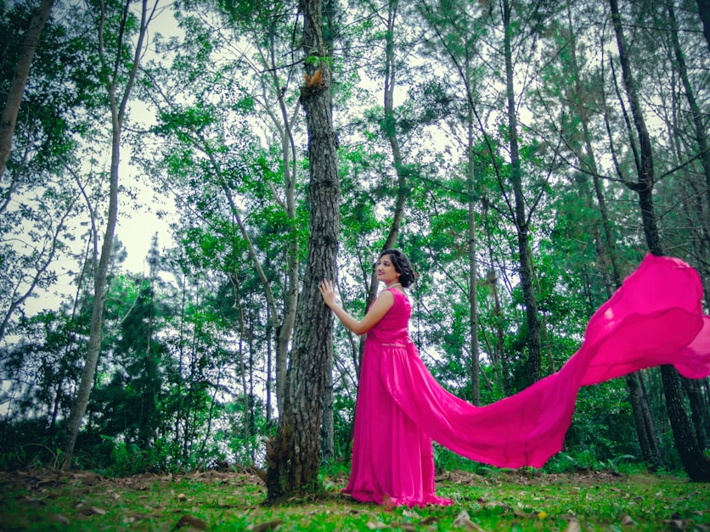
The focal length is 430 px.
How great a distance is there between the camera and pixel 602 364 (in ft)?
11.0

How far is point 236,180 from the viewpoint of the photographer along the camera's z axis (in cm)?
1261

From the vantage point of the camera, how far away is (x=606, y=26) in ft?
25.5

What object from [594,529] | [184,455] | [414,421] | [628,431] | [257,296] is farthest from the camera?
[257,296]

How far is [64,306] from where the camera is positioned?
1976 centimetres

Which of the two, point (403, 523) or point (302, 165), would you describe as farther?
point (302, 165)

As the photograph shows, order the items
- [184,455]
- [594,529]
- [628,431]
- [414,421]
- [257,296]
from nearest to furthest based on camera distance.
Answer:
[594,529]
[414,421]
[184,455]
[628,431]
[257,296]

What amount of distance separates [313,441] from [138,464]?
16.8ft

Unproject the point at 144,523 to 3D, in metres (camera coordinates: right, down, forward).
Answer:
(-1.24, 1.53, 2.60)

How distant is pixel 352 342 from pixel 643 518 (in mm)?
13946

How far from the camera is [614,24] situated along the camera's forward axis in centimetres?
683

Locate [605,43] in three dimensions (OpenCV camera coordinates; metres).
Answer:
(4.83, -4.29, 7.95)

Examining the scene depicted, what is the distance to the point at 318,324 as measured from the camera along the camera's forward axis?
422 centimetres

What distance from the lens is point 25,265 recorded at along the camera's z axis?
16.5 m

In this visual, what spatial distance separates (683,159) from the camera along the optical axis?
34.8 ft

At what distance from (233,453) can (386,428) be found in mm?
9662

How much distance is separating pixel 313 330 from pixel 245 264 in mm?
10700

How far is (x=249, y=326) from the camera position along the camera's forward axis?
22403 mm

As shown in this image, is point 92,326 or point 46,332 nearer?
point 92,326

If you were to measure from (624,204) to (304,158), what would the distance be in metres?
11.1

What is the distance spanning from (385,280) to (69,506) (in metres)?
3.08

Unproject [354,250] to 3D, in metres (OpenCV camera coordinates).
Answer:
(0.00, -0.68, 18.85)
